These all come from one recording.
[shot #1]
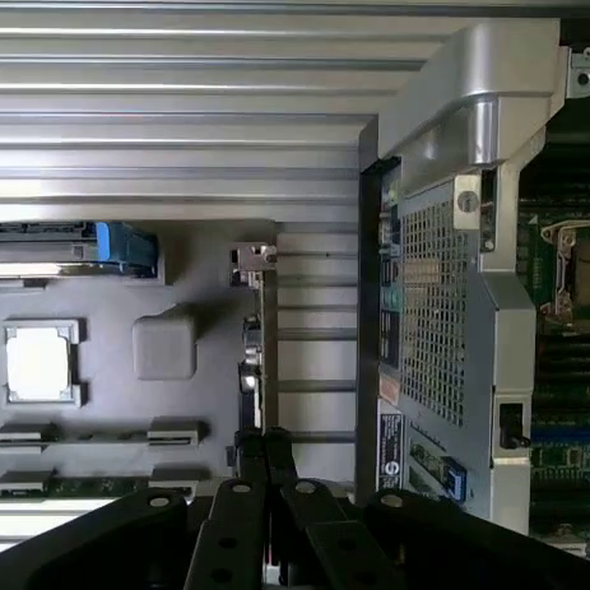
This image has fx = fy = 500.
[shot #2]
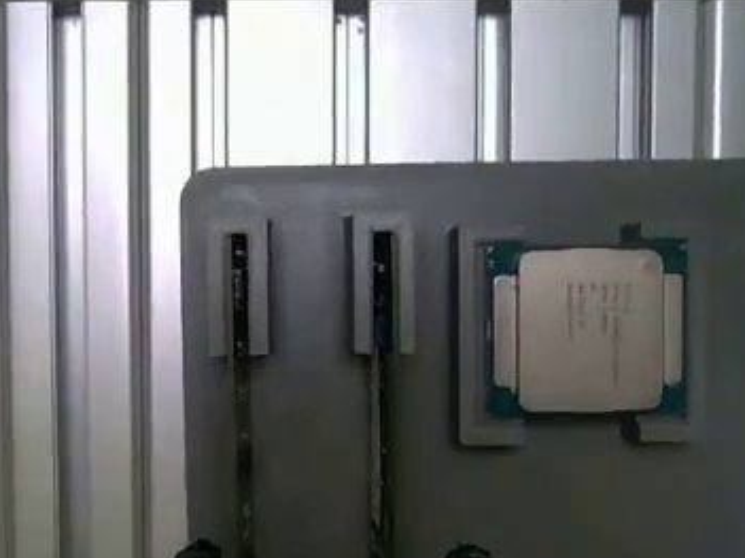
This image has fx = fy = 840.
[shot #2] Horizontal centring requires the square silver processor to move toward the left.
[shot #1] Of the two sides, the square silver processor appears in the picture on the left.
